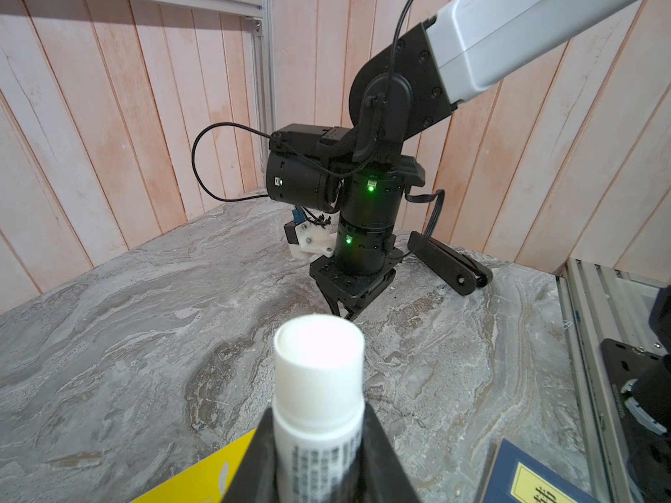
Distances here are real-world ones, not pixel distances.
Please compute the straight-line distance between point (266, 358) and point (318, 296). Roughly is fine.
approx 13 cm
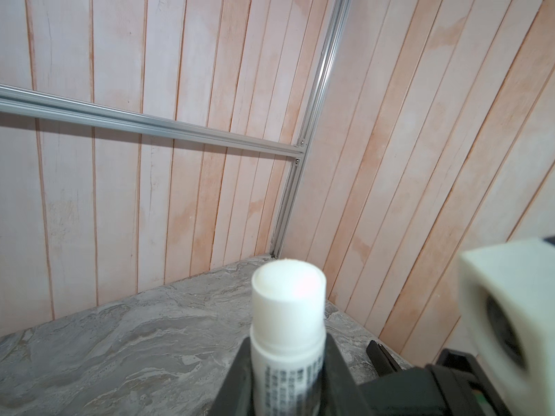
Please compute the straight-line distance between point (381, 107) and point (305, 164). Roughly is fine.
approx 29 cm
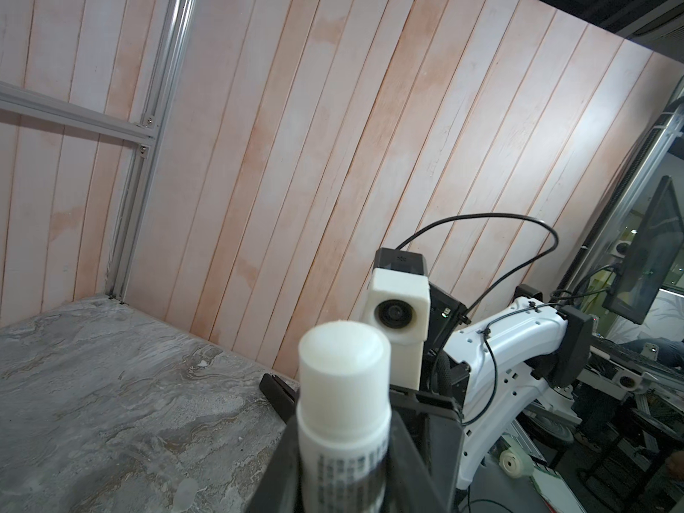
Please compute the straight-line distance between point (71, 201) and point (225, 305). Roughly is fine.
approx 37 cm
